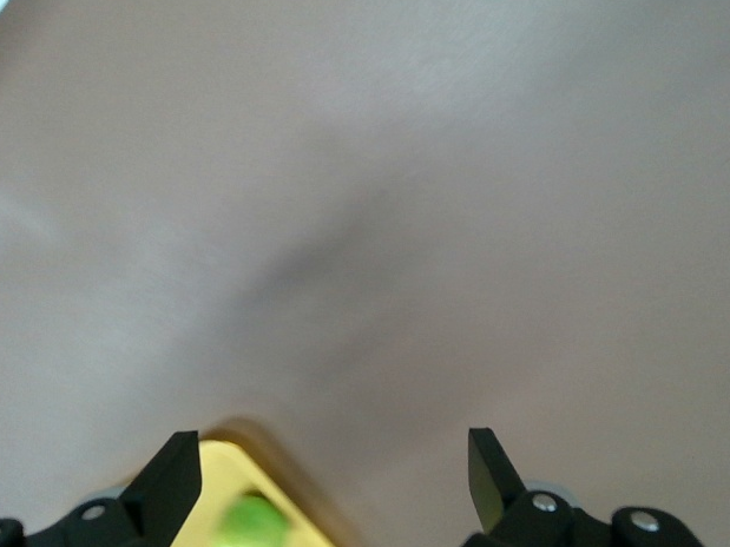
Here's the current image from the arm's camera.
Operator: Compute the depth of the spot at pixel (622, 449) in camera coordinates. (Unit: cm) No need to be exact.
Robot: I'd say 47 cm.
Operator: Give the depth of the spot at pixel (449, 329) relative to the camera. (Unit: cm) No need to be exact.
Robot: It's roughly 44 cm from the lens.
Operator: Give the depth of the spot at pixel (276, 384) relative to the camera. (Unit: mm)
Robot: 473 mm.
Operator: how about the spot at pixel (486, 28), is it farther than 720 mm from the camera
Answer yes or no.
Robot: no
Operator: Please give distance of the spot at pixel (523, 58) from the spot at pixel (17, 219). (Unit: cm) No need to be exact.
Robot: I'd say 48 cm.
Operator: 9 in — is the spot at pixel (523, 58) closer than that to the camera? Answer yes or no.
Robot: no
